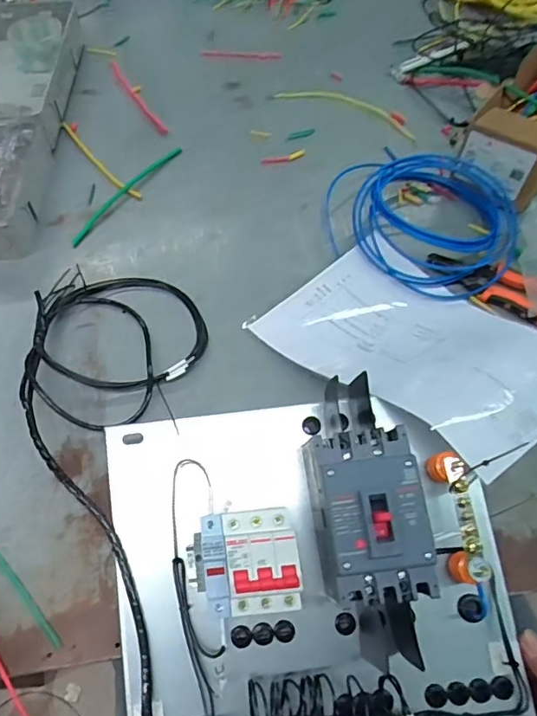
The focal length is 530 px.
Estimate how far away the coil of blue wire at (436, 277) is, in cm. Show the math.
Opposite edges: (326, 227), (519, 227)
Actual span ≈ 23.5 cm
Span in the image = 519 − 326 = 193 px
Depth = focal length × actual span ÷ span in the image = 530 × 23.5 ÷ 193 = 64.5 cm
